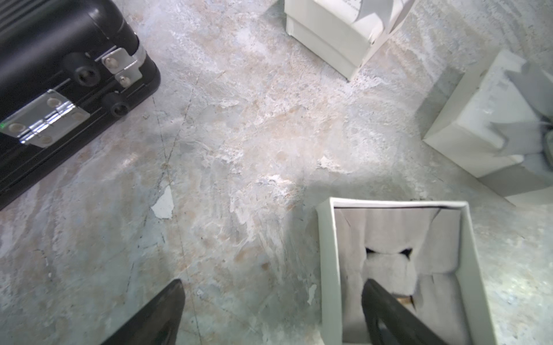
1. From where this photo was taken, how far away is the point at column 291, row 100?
6.1 inches.
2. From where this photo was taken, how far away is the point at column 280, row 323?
4.6 inches.
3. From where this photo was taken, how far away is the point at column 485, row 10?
6.9 inches.
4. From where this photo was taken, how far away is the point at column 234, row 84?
6.2 inches.
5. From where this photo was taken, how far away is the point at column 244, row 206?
5.3 inches.
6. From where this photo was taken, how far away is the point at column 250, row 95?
6.1 inches.
